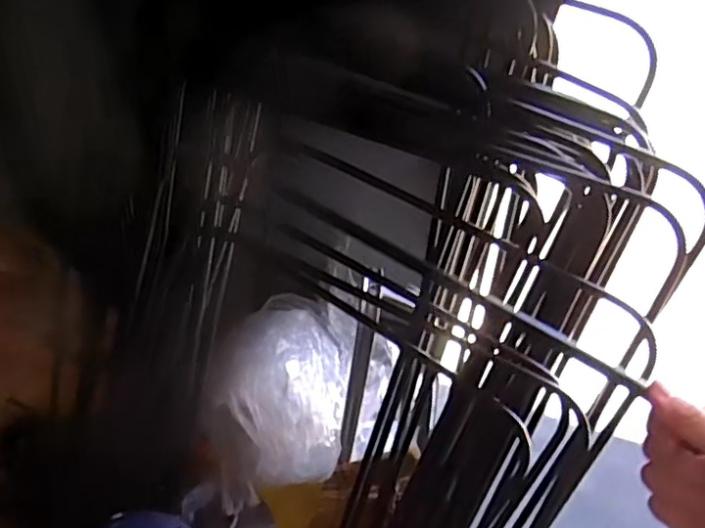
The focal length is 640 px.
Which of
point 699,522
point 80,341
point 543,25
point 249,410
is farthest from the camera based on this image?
point 249,410

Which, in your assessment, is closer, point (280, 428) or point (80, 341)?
point (80, 341)

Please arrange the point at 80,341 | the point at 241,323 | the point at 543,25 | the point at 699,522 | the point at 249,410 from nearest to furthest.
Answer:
the point at 699,522
the point at 543,25
the point at 80,341
the point at 249,410
the point at 241,323

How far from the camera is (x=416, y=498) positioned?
88.0 cm

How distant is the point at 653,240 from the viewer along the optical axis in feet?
1.976

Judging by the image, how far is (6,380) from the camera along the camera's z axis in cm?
118.2

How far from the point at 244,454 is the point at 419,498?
0.313 meters

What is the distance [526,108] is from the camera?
664 mm

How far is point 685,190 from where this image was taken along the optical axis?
57.5 cm

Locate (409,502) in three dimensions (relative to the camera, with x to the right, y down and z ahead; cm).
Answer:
(7.9, 32.7, 88.1)

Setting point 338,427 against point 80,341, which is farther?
point 338,427

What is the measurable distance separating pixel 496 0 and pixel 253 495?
2.694 ft

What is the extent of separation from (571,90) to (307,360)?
520mm

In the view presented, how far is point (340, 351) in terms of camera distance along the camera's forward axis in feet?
3.542

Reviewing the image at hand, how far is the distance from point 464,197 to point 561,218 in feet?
0.312

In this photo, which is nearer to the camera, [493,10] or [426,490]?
[493,10]

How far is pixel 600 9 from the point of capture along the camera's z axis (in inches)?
24.31

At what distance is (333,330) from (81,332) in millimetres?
402

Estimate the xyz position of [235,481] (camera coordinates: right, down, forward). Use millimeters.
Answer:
(-191, 355, 1047)

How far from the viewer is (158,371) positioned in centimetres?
79.3

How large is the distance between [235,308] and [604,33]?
68.4cm

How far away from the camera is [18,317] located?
133.5 cm

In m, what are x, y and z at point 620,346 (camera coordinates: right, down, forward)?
(0.263, 0.081, 0.631)
